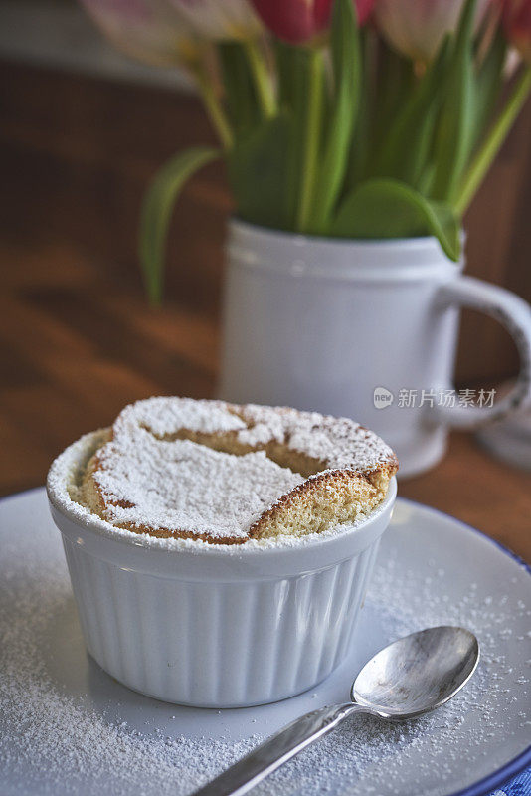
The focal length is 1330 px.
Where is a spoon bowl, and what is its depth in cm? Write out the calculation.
Position in the image: (417, 673)
Endpoints: (355, 702), (477, 643)
Apparent size = √((477 − 355)² + (702 − 643)²) = 136 px
Real size ≈ 3.7 cm
Distance from the camera = focal length × real size ÷ apparent size = 1330 × 3.7 ÷ 136 = 36.2 cm
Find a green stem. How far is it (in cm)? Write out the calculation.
Position in the image: (310, 138)
Endpoints: (304, 230), (318, 49)
Apparent size = √((318 − 304)² + (230 − 49)²) = 182 px
Real size ≈ 6.3 cm
Distance from the camera = focal length × real size ÷ apparent size = 1330 × 6.3 ÷ 182 = 46.0 cm
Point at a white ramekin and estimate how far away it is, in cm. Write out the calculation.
Position in the image: (215, 605)
Endpoints: (72, 584), (355, 620)
Apparent size = √((355 − 72)² + (620 − 584)²) = 285 px
Real size ≈ 7.5 cm
Distance from the camera = focal length × real size ÷ apparent size = 1330 × 7.5 ÷ 285 = 35.0 cm
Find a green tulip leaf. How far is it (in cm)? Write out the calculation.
Position in the image: (163, 212)
Endpoints: (149, 299), (187, 150)
Apparent size = √((187 − 149)² + (299 − 150)²) = 154 px
Real size ≈ 5.9 cm
Distance from the camera = focal length × real size ÷ apparent size = 1330 × 5.9 ÷ 154 = 51.0 cm
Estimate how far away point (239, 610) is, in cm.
34.4
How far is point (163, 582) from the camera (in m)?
0.34
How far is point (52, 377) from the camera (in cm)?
57.9
